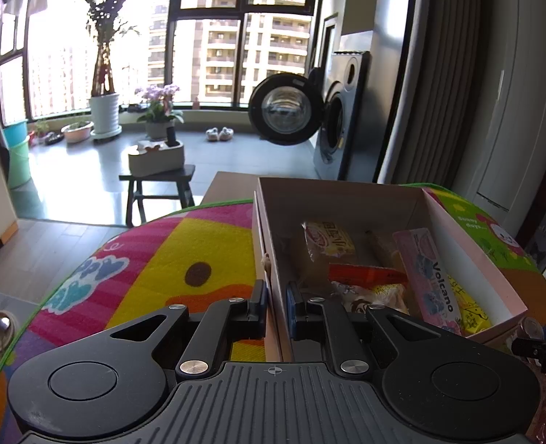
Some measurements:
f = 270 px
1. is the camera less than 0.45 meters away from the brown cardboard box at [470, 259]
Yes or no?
yes
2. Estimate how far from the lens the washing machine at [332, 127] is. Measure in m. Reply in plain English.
1.57 meters, roughly.
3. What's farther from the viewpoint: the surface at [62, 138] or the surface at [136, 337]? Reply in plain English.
I'd go with the surface at [62, 138].
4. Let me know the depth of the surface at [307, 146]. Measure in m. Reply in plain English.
The depth is 2.27 meters.
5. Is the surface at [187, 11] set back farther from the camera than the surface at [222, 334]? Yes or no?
yes
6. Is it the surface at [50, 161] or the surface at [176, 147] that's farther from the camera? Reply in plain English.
The surface at [50, 161], it's more distant.
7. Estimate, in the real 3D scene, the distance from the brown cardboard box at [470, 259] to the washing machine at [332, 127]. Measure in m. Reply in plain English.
1.50 meters
